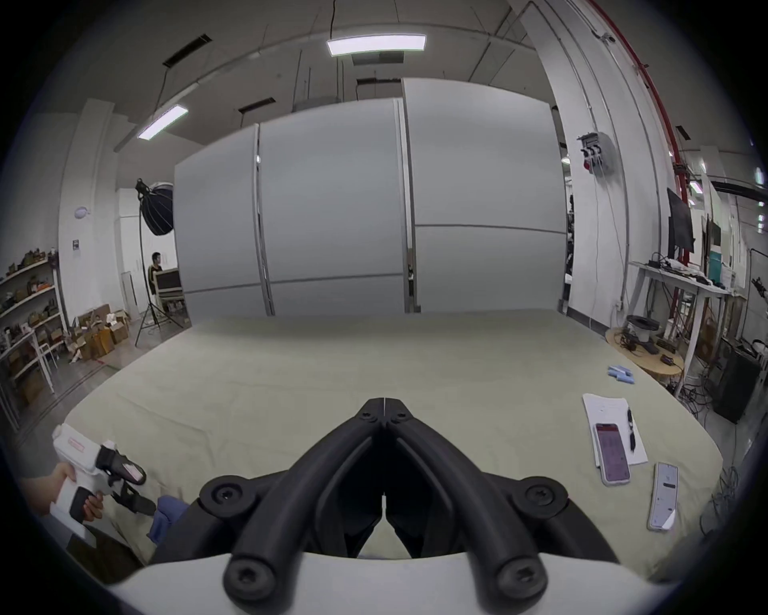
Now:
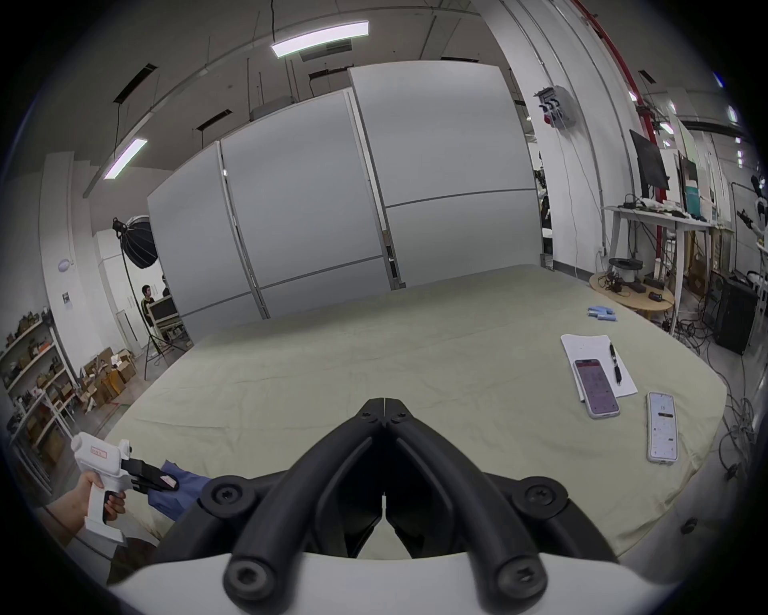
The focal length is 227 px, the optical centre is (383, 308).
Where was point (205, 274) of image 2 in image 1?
[217, 256]
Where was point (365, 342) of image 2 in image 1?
[376, 367]
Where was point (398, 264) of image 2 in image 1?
[417, 286]
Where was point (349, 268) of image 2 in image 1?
[366, 280]
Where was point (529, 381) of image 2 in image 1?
[549, 440]
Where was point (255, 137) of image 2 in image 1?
[295, 127]
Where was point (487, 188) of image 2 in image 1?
[519, 225]
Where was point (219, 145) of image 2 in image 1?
[257, 129]
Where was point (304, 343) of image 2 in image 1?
[308, 353]
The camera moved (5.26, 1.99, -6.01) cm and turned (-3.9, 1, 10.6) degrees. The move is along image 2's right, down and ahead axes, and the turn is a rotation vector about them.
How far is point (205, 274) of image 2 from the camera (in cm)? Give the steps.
In image 1: (217, 256)
Lens distortion: too large to triangulate
Estimated depth ≈ 145.3 cm
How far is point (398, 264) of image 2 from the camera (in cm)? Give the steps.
In image 1: (417, 286)
Lens distortion: small
With the camera's turn undone = (417, 286) rotated by (3.9, -1, -10.6) degrees = (407, 265)
Shift in x = 407 − 398 = 9 px, too small to triangulate
Estimated depth ≈ 150.5 cm
